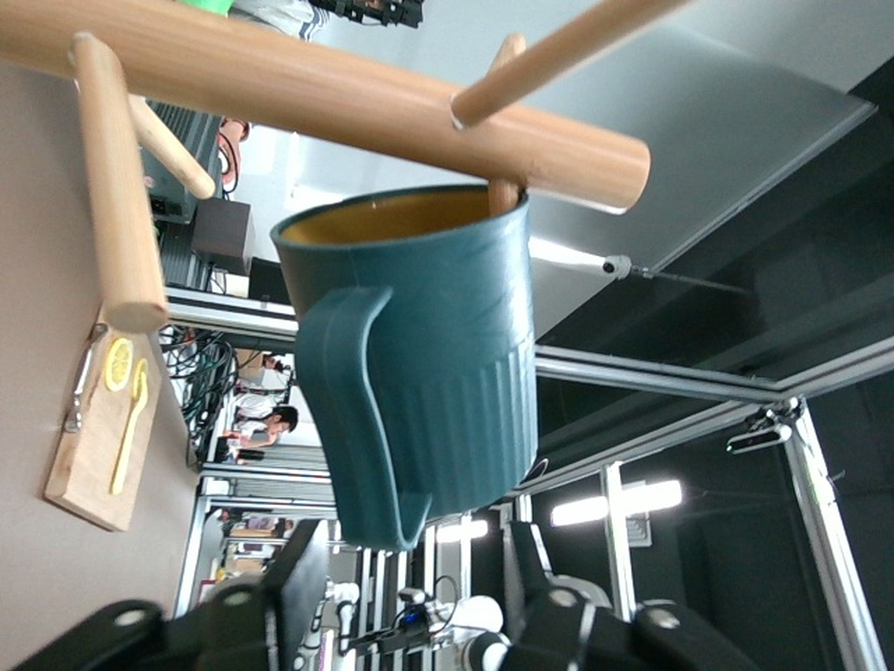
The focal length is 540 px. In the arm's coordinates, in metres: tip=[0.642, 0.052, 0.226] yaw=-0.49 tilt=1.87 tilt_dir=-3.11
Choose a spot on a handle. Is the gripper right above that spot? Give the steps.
Handle: pixel (344, 407)
Spot straight below the gripper: left of the picture
Gap right in the picture ≈ 0.046 m
Gap up in the picture ≈ -0.029 m
Picture right, in the arm's axes = (cos(yaw), sin(yaw)) = (cos(-0.49), sin(-0.49)) = (0.882, -0.471)
Picture up, in the arm's axes = (-sin(yaw), cos(yaw)) = (0.471, 0.882)
Move = gap right * picture right + gap up * picture up = 0.046 * (0.882, -0.471) + (-0.029) * (0.471, 0.882) = (0.027, -0.047) m
New position = tip + move = (0.642, 0.052) + (0.027, -0.047) = (0.669, 0.005) m
Length of the move = sqrt(0.027^2 + (-0.047)^2) = 0.054 m
Lined up (within 0.02 m)? 0.054 >= 0.02, so no
